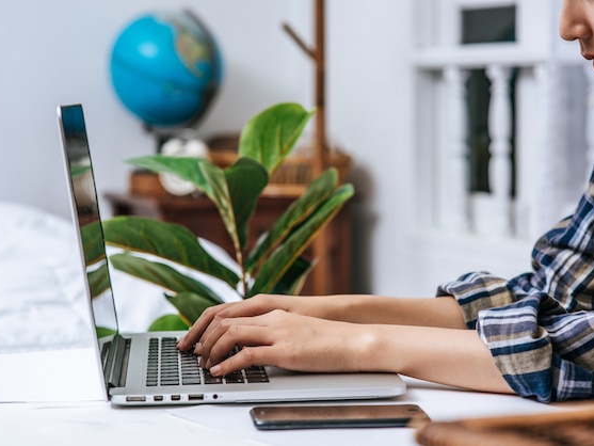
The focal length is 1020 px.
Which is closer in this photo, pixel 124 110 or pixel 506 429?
pixel 506 429

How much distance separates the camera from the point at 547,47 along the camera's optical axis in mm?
2407

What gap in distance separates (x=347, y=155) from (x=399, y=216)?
24cm

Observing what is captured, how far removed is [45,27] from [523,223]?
1490 mm

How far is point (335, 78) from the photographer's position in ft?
10.6

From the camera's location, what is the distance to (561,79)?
7.76ft

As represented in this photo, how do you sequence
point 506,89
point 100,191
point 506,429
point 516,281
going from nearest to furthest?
point 506,429
point 516,281
point 506,89
point 100,191

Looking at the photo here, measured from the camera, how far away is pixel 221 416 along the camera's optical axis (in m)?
0.82

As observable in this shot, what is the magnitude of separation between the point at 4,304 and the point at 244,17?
1.97 m

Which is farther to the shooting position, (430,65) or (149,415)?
(430,65)

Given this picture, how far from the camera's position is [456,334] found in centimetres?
90

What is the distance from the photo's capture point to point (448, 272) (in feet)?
9.21

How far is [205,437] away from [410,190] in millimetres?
2196

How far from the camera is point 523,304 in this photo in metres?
0.90

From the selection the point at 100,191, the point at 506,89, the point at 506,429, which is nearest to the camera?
the point at 506,429

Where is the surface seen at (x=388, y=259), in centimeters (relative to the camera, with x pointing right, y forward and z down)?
(28, 306, 11)

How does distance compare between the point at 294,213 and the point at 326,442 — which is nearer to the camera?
the point at 326,442

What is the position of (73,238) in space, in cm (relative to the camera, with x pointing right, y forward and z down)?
(-46, 212, 3)

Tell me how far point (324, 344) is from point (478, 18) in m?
2.08

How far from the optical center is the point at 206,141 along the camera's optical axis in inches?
129

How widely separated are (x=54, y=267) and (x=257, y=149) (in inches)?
25.3

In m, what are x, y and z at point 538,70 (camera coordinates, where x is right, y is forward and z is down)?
(0.60, 2.53, -0.38)

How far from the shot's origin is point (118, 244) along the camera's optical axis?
122 centimetres
